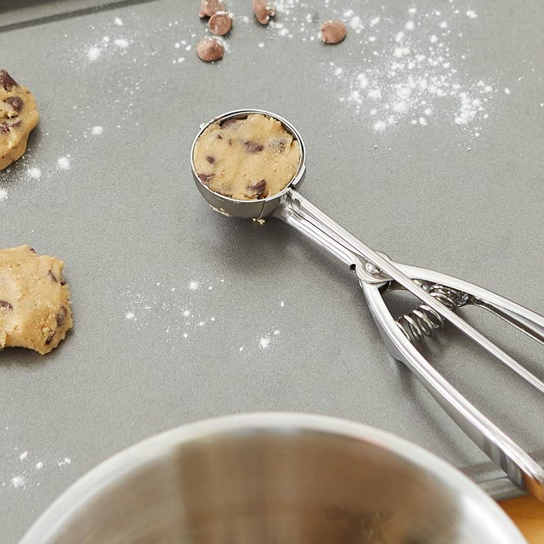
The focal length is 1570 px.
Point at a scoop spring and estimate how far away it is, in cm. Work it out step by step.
Position in the image: (427, 316)
Opposite edges: (403, 334), (459, 291)
Apparent size = sqrt((459 - 403)^2 + (334 - 291)^2) = 71 px
Real size ≈ 2.7 cm
Distance = focal length * real size / apparent size = 1570 * 2.7 / 71 = 59.7 cm
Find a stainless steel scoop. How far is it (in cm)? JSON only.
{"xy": [446, 314], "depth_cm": 58.7}
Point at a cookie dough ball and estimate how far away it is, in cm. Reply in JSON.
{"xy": [9, 300], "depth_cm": 60.4}
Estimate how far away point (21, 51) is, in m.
0.679
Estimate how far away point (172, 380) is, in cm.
60.4
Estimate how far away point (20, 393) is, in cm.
60.2
